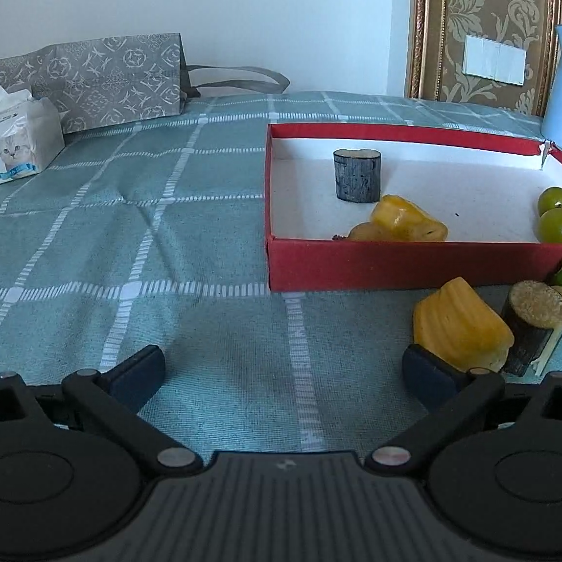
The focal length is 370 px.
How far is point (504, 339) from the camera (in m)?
0.13
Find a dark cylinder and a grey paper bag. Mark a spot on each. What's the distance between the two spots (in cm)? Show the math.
Dark cylinder: at (357, 175), depth ≈ 25.0 cm
Grey paper bag: at (103, 78), depth ≈ 39.9 cm
Difference in the image plane ≈ 34.5 cm
Depth difference = 39.9 - 25.0 = 14.9 cm
Straight-line distance = sqrt(difference in the image plane^2 + depth difference^2) = sqrt(34.5^2 + 14.9^2) = 37.6 cm
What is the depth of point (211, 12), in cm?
60.5
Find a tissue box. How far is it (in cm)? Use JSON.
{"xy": [2, 152], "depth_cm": 30.0}
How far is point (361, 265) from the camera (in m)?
0.18
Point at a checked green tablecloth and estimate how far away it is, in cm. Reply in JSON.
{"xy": [93, 254], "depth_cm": 21.5}
